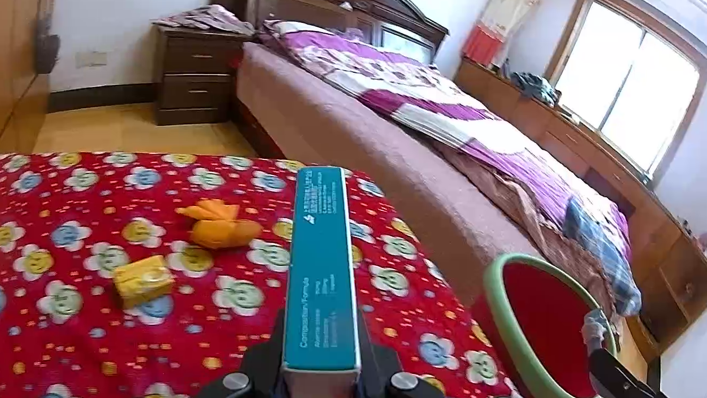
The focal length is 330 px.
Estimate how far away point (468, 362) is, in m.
0.26
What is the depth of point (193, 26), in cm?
127.3
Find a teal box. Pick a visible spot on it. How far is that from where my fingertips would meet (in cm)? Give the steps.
Where the fingertips would meet: pixel (324, 320), depth ≈ 13.1 cm
Teal box: pixel (321, 365), depth ≈ 7.3 cm
Ahead = object depth - fingertip depth = 7.3 - 13.1 = -5.8 cm
Right of the fingertips ≈ -0.1 cm
Down from the fingertips ≈ -0.4 cm
Total distance = √(ahead² + right² + down²) = √((-5.8)² + (-0.1)² + (-0.4)²) = 5.8 cm
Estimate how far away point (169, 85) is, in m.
1.37
